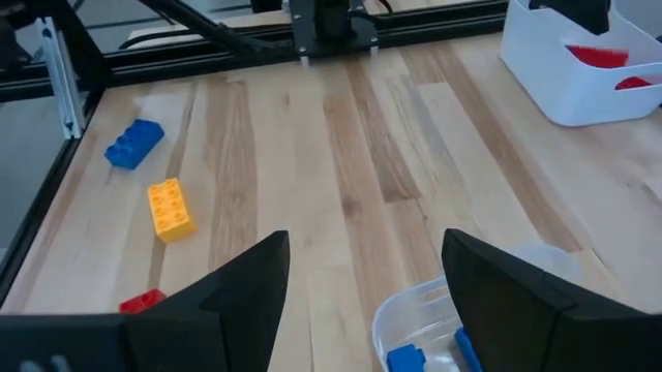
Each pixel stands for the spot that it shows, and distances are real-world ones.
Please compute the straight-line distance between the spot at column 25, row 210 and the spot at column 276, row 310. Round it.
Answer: 42 centimeters
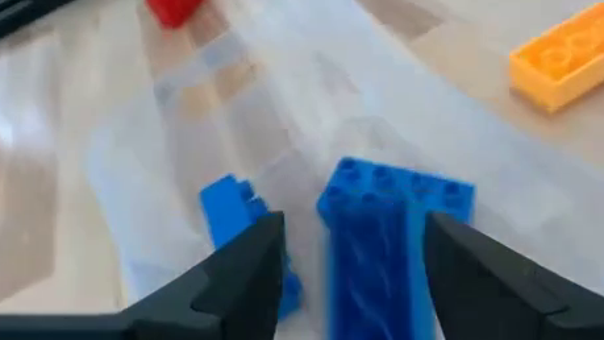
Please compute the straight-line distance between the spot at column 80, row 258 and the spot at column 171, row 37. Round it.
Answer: 22 centimeters
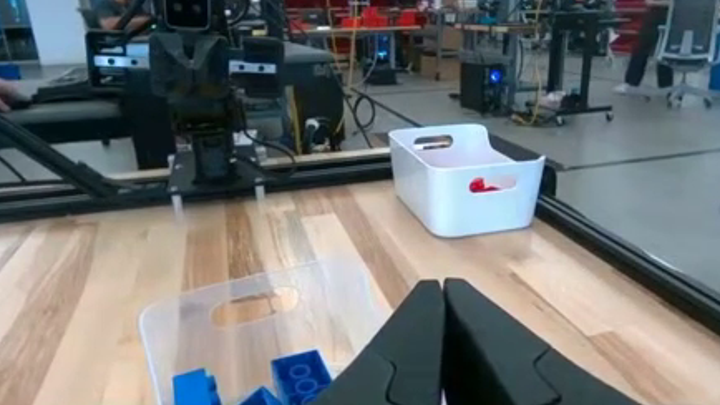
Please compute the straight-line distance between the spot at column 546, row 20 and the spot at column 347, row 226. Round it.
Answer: 442 centimeters
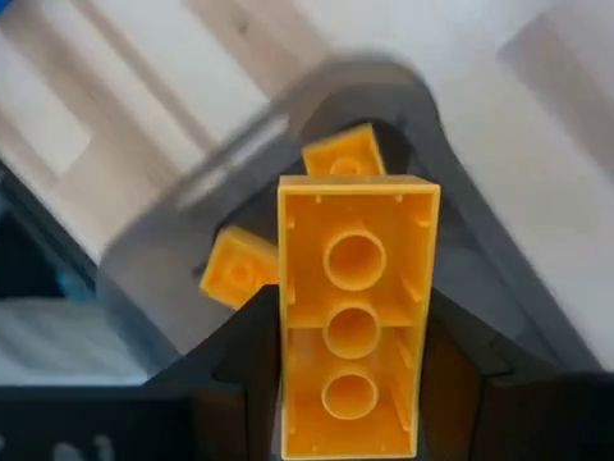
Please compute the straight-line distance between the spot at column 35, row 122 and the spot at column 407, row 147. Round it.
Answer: 20 centimeters
